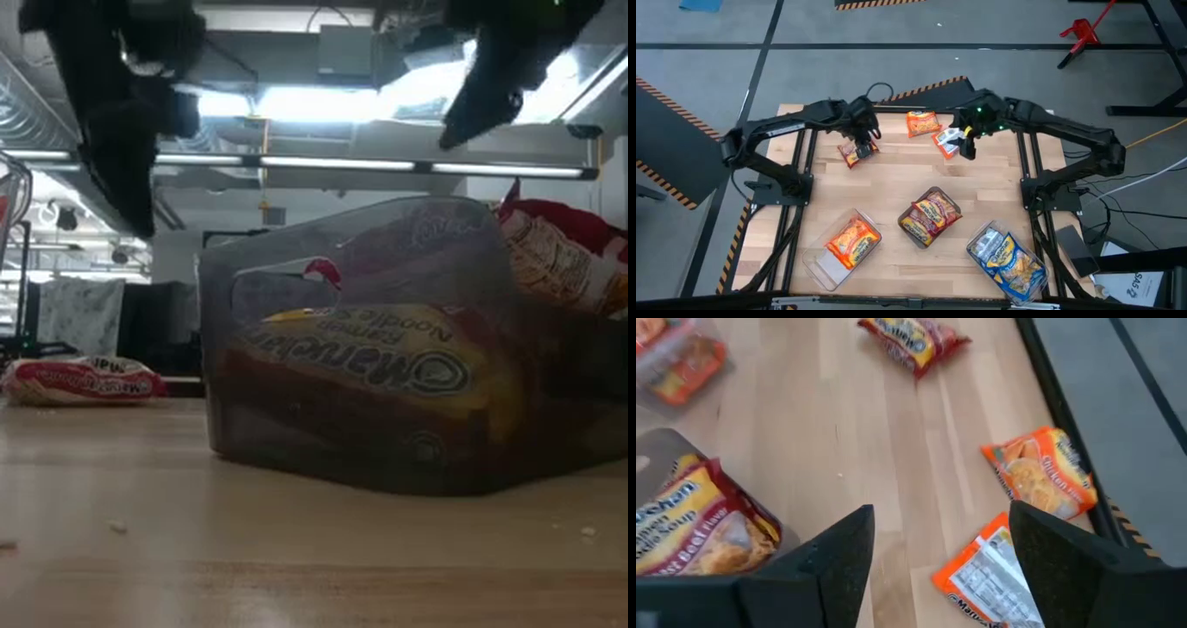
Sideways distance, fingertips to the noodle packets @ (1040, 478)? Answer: right 14.9 cm
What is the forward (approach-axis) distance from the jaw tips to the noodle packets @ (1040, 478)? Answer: around 22.1 cm
